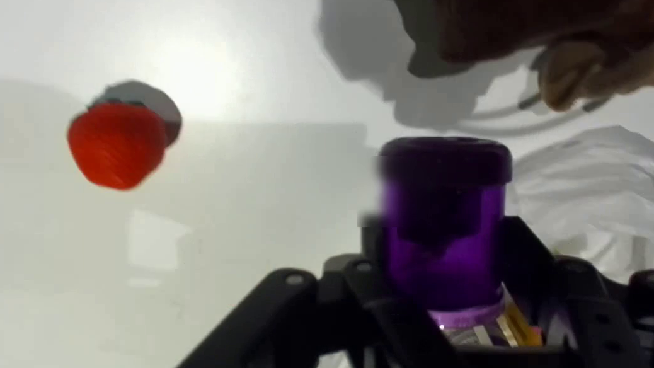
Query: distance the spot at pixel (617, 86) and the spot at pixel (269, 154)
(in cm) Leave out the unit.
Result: 19.1
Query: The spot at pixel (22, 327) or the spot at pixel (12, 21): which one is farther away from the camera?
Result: spot at pixel (22, 327)
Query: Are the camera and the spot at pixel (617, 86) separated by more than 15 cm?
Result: Yes.
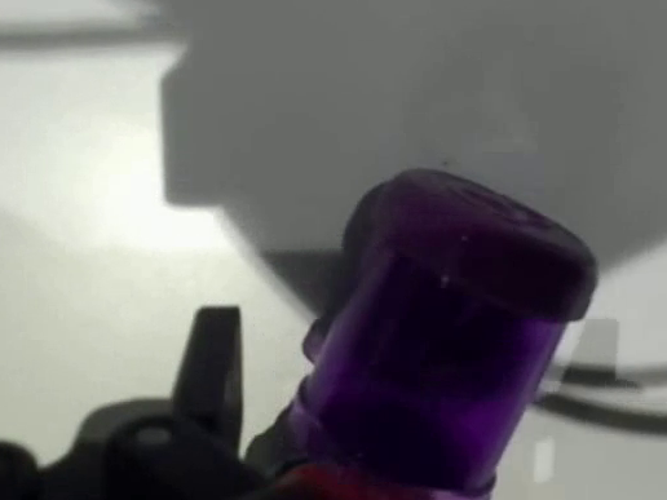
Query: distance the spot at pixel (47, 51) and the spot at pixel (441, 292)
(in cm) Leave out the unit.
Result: 9.7
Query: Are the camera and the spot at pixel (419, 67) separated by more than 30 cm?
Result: No.
